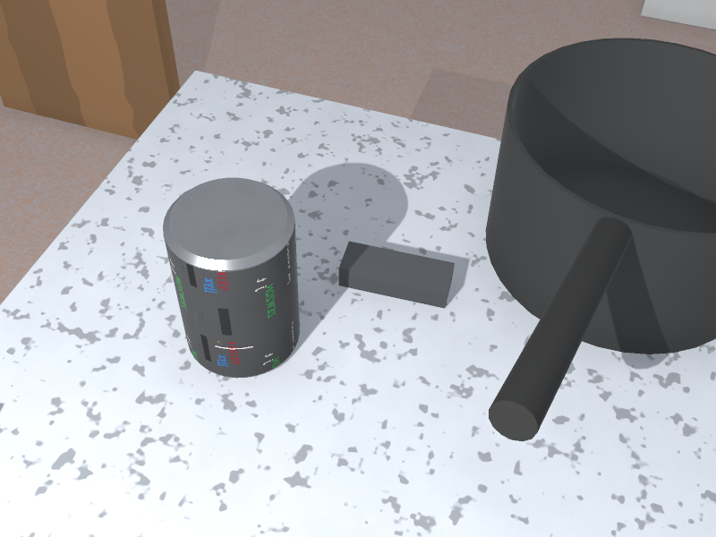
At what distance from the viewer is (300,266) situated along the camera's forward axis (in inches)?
22.37

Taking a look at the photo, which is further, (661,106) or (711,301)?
(661,106)

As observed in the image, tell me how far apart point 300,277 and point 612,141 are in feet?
0.91

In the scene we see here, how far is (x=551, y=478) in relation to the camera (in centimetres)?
46.2

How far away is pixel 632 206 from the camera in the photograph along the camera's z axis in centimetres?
61.4

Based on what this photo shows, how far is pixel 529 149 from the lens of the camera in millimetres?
612

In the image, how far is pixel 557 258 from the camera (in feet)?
1.62

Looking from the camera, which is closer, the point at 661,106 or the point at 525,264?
the point at 525,264

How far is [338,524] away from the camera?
0.44 metres

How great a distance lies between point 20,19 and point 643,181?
1.72m

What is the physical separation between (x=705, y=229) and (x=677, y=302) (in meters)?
0.14

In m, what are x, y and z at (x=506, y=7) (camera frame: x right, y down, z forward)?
(0.482, -0.848, 2.567)

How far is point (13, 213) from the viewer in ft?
6.16

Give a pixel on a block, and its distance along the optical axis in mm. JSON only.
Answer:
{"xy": [396, 274], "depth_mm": 540}

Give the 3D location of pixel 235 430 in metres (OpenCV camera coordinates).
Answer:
(-0.074, 0.098, 0.478)

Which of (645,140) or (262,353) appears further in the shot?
(645,140)

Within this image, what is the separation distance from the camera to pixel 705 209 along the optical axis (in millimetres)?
613

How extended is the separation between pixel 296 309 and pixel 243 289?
0.212 ft
